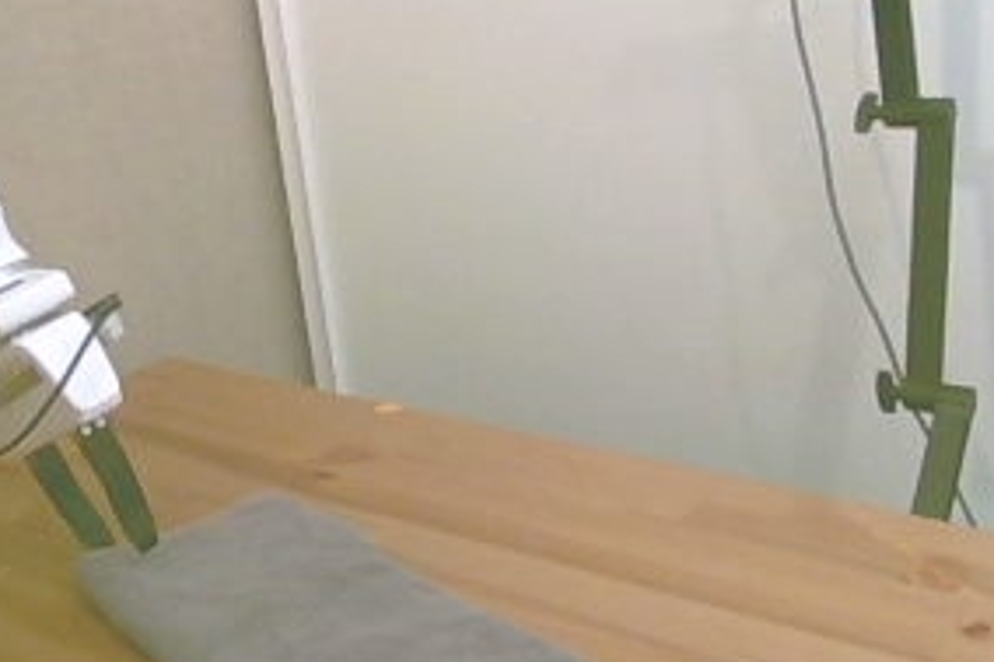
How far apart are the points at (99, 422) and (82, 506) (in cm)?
11.6
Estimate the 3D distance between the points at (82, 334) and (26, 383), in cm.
7.4
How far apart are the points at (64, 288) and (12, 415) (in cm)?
12.9
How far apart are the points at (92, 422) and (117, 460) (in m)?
0.033
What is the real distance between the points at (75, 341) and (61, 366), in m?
0.020
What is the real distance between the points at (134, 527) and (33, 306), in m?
0.171
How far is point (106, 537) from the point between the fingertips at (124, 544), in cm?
4.0
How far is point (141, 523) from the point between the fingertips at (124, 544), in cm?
5.1
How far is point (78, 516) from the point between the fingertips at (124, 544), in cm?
5.1
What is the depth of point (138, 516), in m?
0.973
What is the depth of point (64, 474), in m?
1.048
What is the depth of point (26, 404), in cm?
99.5
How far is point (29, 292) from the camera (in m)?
0.948
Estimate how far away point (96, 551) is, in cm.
104.2
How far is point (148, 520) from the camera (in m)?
0.977
